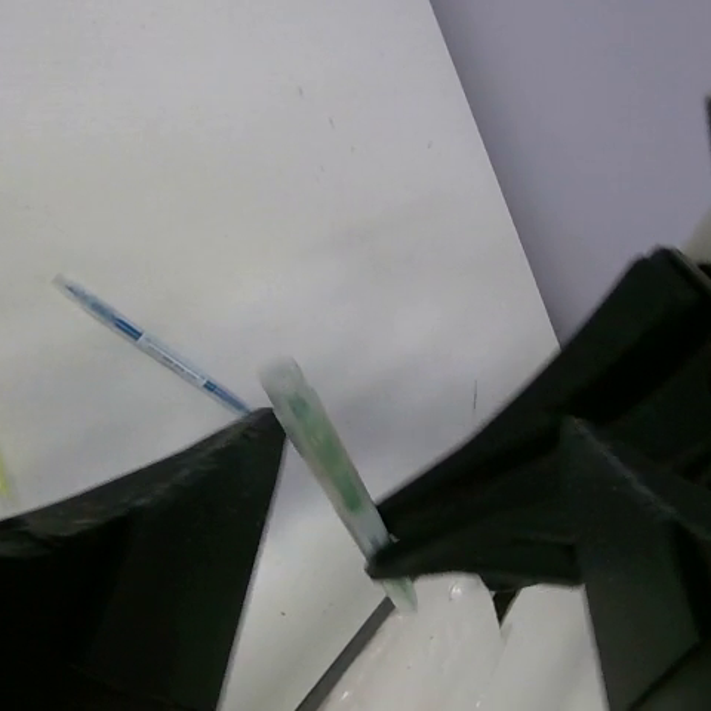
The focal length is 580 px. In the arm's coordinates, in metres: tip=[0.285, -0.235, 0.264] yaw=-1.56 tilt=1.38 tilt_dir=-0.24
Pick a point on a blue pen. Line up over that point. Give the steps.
Blue pen: pixel (145, 344)
Where the gripper would land: (50, 504)
Error right in the image ≈ 0.029 m
Error up in the image ≈ 0.098 m
Image right, in the arm's axes = (cos(yaw), sin(yaw)) = (cos(-1.56), sin(-1.56)) = (0.011, -1.000)
Image up, in the arm's axes = (-sin(yaw), cos(yaw)) = (1.000, 0.011)
Move = error right × image right + error up × image up = 0.029 × (0.011, -1.000) + 0.098 × (1.000, 0.011) = (0.098, -0.028) m
Target = tip + move = (0.285, -0.235) + (0.098, -0.028) = (0.383, -0.263) m
Distance to move = √(0.098² + (-0.028)²) = 0.102 m
Lined up already (within 0.02 m)? 0.102 ≥ 0.02, so no
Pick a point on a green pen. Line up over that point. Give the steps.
Green pen: pixel (323, 454)
Where the gripper would land: (50, 504)
Error right in the image ≈ -0.025 m, ignoring height (the point only appears right of the landing spot because of the viewpoint)
Error up in the image ≈ -0.012 m, ignoring height (the point only appears above the landing spot because of the viewpoint)
Image right, in the arm's axes = (cos(yaw), sin(yaw)) = (cos(-1.56), sin(-1.56)) = (0.011, -1.000)
Image up, in the arm's axes = (-sin(yaw), cos(yaw)) = (1.000, 0.011)
Move = error right × image right + error up × image up = -0.025 × (0.011, -1.000) + (-0.012) × (1.000, 0.011) = (-0.012, 0.025) m
Target = tip + move = (0.285, -0.235) + (-0.012, 0.025) = (0.273, -0.210) m
Distance to move = √((-0.012)² + 0.025²) = 0.028 m
Lined up already (within 0.02 m)? 0.028 ≥ 0.02, so no
